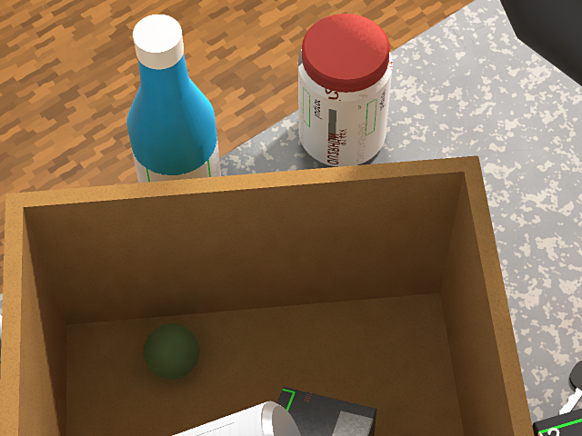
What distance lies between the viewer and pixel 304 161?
39.88 inches

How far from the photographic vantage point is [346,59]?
0.922 metres

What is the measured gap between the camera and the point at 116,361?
92.2 cm

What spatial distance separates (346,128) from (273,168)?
0.081 metres

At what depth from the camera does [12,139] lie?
2.068 m

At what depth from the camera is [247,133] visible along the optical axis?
207.0 centimetres

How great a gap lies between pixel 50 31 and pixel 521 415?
5.311 feet

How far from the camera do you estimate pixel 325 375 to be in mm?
915

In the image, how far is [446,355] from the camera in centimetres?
92.2

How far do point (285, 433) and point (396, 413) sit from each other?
0.564 ft

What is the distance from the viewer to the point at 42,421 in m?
0.800

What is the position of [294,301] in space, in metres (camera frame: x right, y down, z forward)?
(0.002, 0.061, 0.938)

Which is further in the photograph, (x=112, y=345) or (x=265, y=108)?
(x=265, y=108)

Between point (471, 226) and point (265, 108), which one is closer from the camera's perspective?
point (471, 226)

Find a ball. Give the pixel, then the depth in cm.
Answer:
[171, 351], 88.4 cm

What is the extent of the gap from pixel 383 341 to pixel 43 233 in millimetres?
263

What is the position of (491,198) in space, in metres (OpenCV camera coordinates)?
(0.157, -0.015, 0.993)

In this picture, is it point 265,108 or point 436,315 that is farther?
point 265,108
